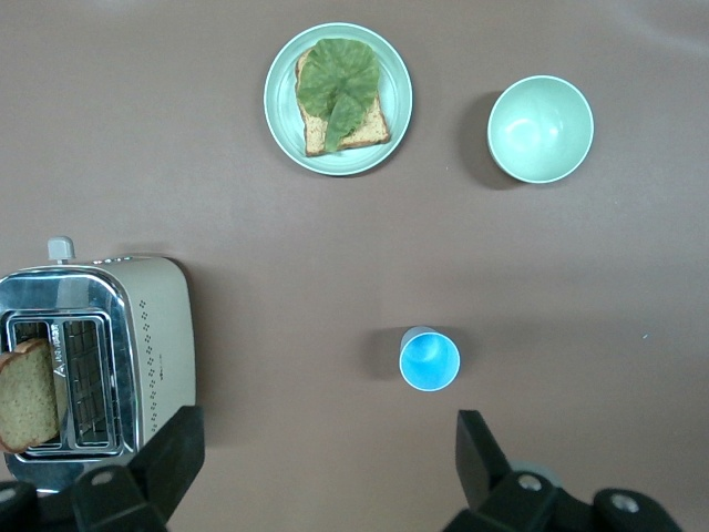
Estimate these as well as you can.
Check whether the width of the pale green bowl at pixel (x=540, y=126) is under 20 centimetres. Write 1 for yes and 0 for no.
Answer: 1
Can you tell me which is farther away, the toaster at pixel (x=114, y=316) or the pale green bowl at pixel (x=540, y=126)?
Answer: pale green bowl
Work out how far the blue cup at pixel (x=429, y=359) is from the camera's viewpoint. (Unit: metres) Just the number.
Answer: 0.612
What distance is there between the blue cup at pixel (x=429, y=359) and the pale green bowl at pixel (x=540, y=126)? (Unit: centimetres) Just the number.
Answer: 35.7
